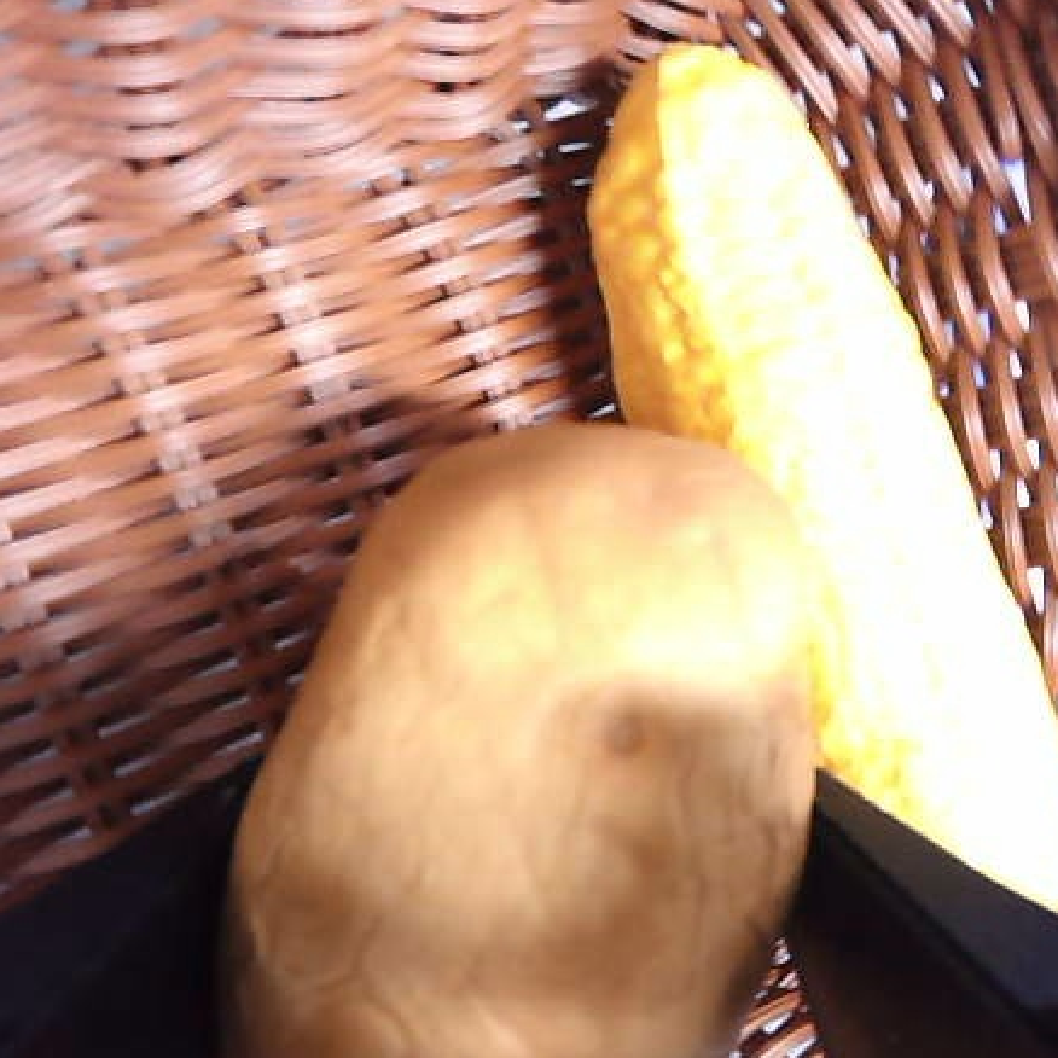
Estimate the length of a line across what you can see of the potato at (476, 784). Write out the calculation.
Actual span ≈ 5.4 cm
Endpoints: (256, 779), (811, 793)
Apparent span = sqrt((811 - 256)^2 + (793 - 779)^2) = 555 px
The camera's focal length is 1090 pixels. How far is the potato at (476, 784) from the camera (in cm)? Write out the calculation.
Distance from the camera = focal length * actual span / apparent span = 1090 * 5.4 / 555 = 10.6 cm
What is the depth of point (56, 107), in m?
0.144
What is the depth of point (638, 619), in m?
0.097
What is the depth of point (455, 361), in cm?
17.7
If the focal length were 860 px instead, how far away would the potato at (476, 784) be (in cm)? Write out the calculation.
Distance from the camera = focal length * actual span / apparent span = 860 * 5.4 / 555 = 8.4 cm
